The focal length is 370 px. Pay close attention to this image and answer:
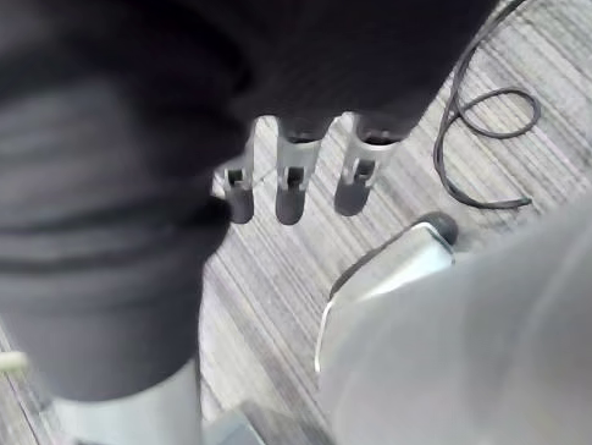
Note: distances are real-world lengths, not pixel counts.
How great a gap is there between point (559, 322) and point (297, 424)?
496 millimetres

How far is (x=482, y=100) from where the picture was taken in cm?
50.1

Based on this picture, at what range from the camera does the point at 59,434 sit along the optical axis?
2.070ft

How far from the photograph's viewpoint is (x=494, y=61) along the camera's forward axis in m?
0.501

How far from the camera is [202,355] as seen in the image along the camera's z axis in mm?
569

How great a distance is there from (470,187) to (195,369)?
494mm

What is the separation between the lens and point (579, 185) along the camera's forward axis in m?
0.465

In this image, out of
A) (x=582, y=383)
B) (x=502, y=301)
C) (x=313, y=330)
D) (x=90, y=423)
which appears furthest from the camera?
(x=313, y=330)

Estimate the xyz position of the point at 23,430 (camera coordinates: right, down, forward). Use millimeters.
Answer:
(-532, 407, 653)

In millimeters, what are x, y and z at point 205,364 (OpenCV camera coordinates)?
(-144, 226, 566)

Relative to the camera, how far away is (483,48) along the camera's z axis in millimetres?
506

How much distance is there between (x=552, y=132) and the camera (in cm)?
47.8

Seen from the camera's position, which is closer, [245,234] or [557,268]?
[557,268]

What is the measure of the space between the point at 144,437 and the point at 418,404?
4.05 inches

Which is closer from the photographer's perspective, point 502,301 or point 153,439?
point 153,439

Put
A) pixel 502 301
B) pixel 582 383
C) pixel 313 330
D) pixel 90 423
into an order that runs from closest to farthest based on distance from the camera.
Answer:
pixel 90 423 → pixel 582 383 → pixel 502 301 → pixel 313 330

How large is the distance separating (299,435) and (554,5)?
644mm

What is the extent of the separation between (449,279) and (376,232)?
14.34 inches

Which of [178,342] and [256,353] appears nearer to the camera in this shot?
[178,342]

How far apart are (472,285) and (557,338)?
3.5cm

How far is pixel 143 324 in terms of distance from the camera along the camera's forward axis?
0.052m

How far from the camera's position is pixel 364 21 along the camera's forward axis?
0.064m

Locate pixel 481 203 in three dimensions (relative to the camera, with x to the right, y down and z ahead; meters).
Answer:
(0.231, -0.023, 0.490)
